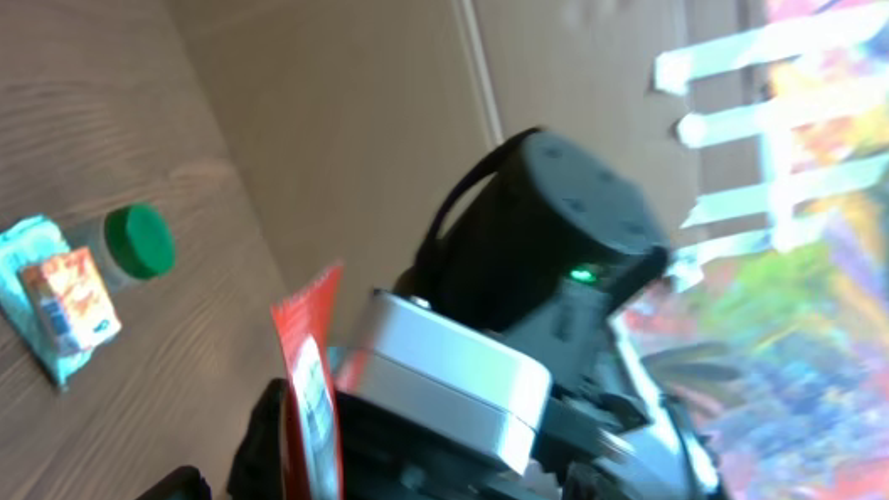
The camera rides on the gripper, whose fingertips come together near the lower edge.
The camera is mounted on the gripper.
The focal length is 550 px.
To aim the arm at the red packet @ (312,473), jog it 0.9 cm left and 0.9 cm up.
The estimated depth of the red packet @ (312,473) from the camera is 8.7 cm.
